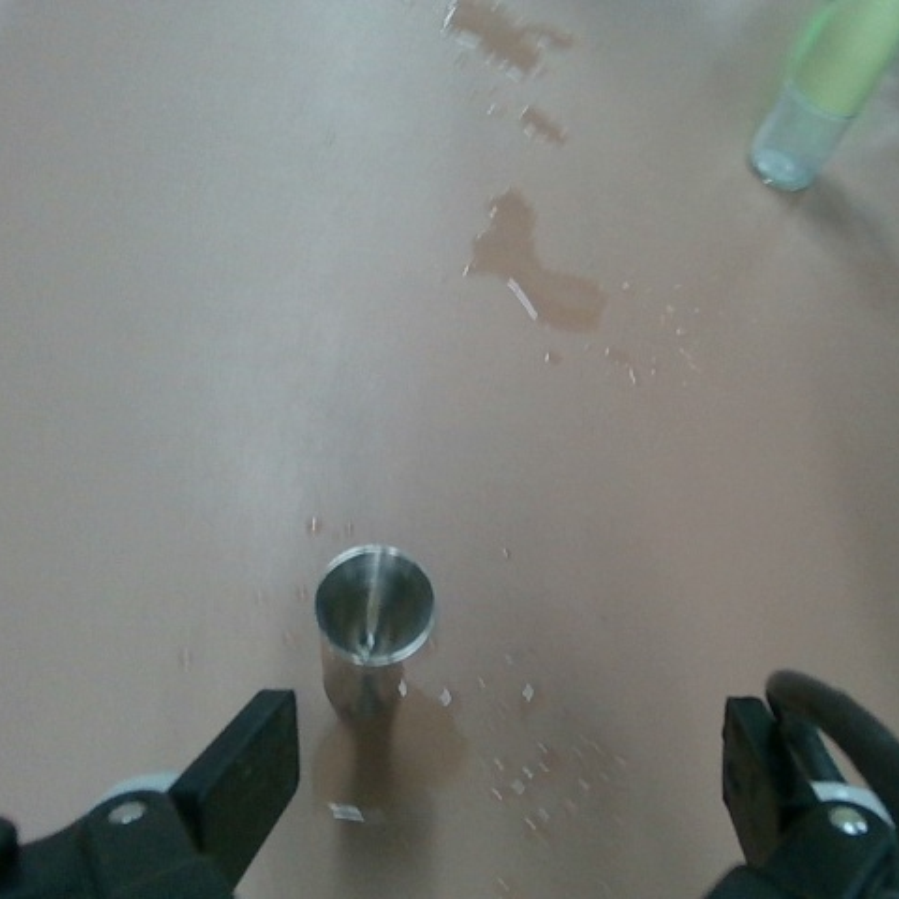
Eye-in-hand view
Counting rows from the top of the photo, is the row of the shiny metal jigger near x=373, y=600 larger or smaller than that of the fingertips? smaller
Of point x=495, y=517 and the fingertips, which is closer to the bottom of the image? the fingertips
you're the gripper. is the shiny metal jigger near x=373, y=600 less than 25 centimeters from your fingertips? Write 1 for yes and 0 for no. 1
